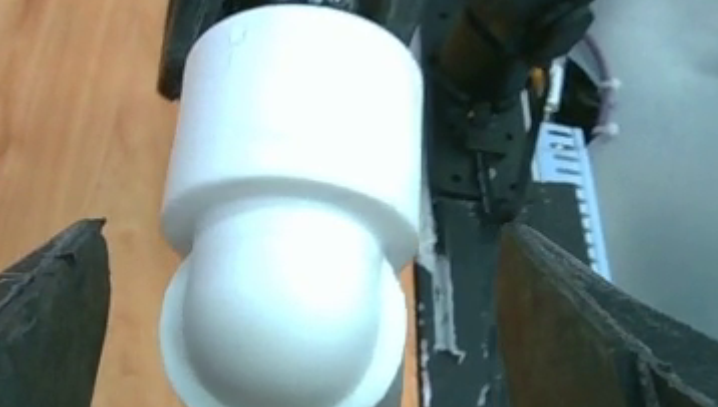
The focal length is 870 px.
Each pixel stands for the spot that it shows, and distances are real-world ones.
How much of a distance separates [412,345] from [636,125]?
0.262m

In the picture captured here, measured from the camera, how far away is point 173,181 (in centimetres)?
11.9

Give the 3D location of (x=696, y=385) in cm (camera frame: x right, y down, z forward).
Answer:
(3.2, 1.7, 8.7)

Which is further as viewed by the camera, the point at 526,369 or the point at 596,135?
the point at 596,135

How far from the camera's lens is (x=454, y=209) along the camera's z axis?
560 millimetres

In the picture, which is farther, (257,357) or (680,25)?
(680,25)

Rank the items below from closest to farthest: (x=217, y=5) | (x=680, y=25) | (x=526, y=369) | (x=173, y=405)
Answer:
1. (x=526, y=369)
2. (x=217, y=5)
3. (x=173, y=405)
4. (x=680, y=25)

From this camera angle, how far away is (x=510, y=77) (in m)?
0.566

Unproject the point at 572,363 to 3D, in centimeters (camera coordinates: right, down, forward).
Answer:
(2.6, 1.9, 10.9)

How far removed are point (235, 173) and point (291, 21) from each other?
0.025 metres

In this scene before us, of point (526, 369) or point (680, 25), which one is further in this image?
point (680, 25)

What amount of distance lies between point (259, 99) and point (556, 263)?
48mm

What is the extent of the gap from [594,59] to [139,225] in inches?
14.53

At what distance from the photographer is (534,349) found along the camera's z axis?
0.125m

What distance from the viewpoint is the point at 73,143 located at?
50.6cm

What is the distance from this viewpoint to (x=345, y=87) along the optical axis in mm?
119

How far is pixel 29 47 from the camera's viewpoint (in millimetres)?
529

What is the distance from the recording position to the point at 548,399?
0.391 feet

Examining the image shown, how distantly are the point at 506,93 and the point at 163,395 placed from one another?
0.294m

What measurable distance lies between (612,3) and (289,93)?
65.0 cm

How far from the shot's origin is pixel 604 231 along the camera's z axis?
1.922 feet

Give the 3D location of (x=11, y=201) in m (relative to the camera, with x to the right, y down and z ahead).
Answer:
(-0.196, -0.001, 0.477)

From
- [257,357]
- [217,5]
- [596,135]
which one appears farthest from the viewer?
[596,135]
